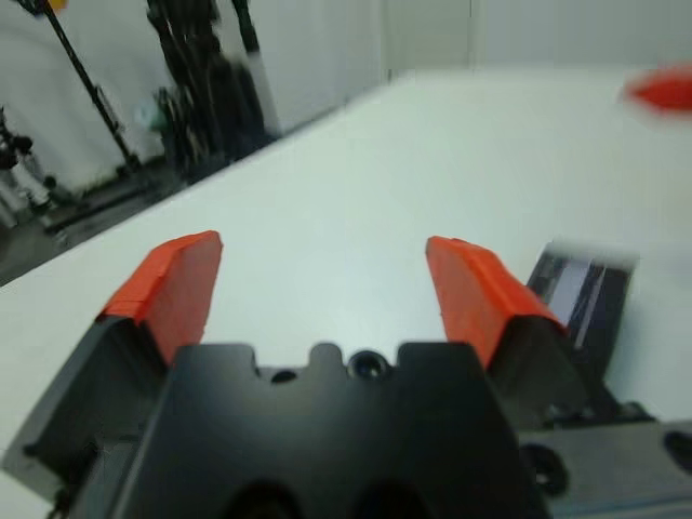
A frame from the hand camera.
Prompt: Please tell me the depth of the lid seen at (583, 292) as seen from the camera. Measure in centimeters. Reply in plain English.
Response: In camera coordinates, the lid seen at (583, 292) has a depth of 20 cm.

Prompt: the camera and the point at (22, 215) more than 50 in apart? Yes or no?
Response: Yes.

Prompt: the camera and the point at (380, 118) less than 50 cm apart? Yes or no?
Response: No.

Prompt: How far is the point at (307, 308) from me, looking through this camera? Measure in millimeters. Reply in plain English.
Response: Seen from the camera, the point at (307, 308) lies at a depth of 291 mm.

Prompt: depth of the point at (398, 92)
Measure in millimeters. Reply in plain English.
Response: Looking through the camera, the point at (398, 92) is about 777 mm away.

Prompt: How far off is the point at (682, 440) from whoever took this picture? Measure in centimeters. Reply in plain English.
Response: The range from the camera to the point at (682, 440) is 5 cm.

